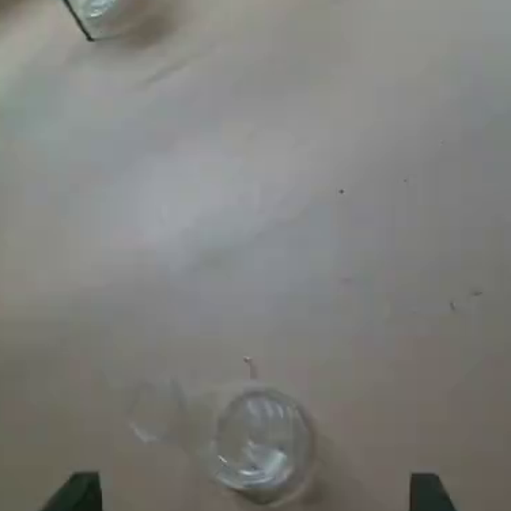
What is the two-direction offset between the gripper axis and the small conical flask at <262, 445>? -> Left by 12 millimetres; down by 88 millimetres.
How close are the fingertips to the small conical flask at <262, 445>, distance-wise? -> 253 millimetres.
